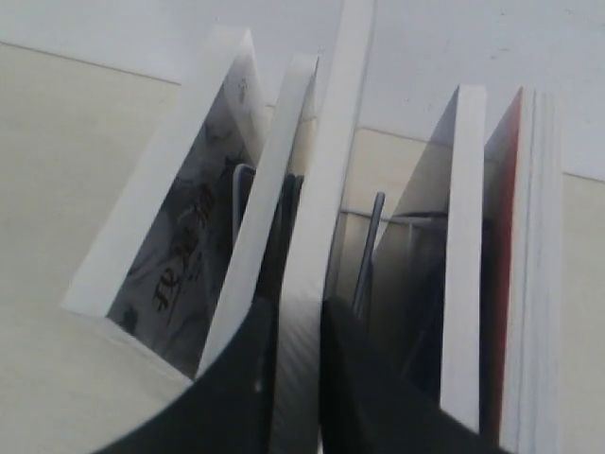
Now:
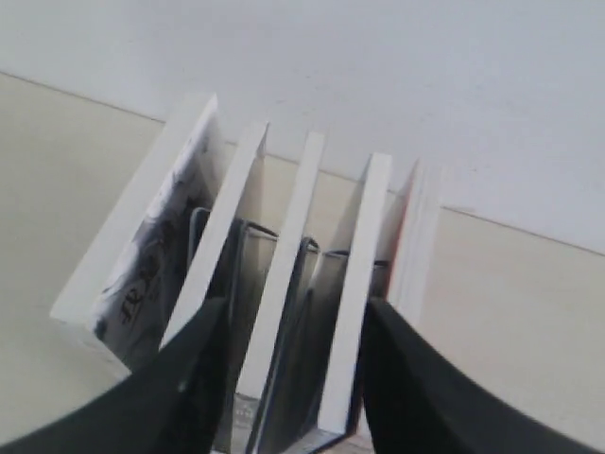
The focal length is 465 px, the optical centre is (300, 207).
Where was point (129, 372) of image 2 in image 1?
[170, 366]
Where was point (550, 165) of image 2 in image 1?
out of view
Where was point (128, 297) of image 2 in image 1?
[162, 279]
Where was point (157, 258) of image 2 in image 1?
[194, 231]
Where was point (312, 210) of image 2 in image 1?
[365, 172]
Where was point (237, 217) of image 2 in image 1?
[290, 175]
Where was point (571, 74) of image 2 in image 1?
out of view
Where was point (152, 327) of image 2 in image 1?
[195, 313]
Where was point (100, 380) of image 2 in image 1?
[145, 367]
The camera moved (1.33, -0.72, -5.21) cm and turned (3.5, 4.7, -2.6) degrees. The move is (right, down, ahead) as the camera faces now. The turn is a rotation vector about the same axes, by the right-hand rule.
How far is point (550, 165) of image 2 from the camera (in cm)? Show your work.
In image 1: out of view, so can't triangulate
Estimated depth ~ 40.2 cm
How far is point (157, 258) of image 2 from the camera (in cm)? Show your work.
In image 1: (194, 231)
Lens distortion: small
With the camera's turn undone = (194, 231) rotated by (-3.5, -4.7, 2.6) degrees = (151, 255)
Parallax in x = 151 - 157 = -6 px, too small to triangulate
Estimated depth ~ 25.2 cm
